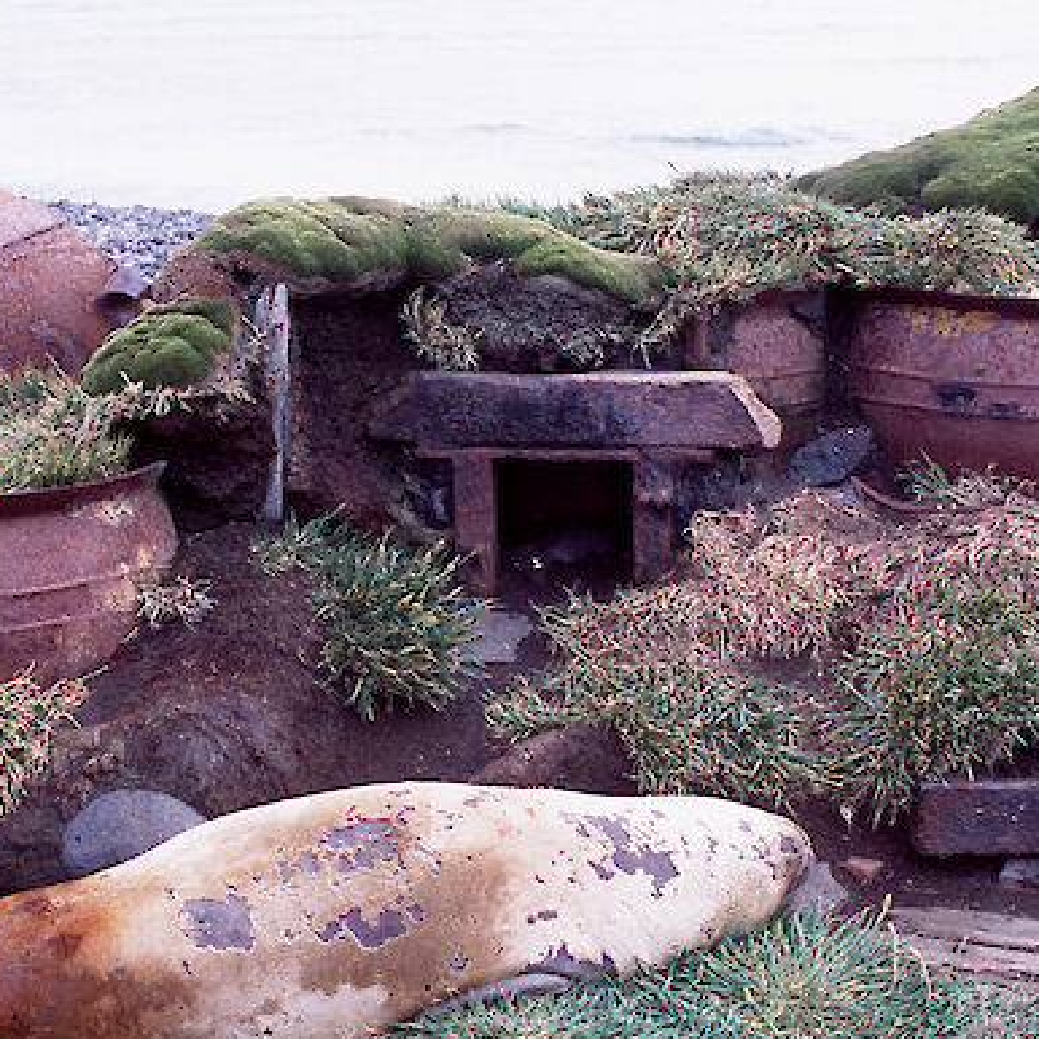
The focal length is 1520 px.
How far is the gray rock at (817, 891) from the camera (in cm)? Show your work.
Edges: (826, 862), (788, 917)
True size ≈ 19.6 cm
Size in pixels = √((826 - 788)² + (917 - 862)²) = 67 px
Distance = focal length × true size / size in pixels = 1520 × 19.6 / 67 = 444.7 cm
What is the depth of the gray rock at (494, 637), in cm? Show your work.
Edges: (510, 609), (483, 666)
True size ≈ 24.3 cm
Size in pixels = √((510 - 483)² + (666 - 609)²) = 63 px
Distance = focal length × true size / size in pixels = 1520 × 24.3 / 63 = 586.3 cm
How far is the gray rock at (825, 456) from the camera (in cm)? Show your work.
Edges: (790, 478), (872, 437)
True size ≈ 38.9 cm
Size in pixels = √((872 - 790)² + (478 - 437)²) = 92 px
Distance = focal length × true size / size in pixels = 1520 × 38.9 / 92 = 642.7 cm
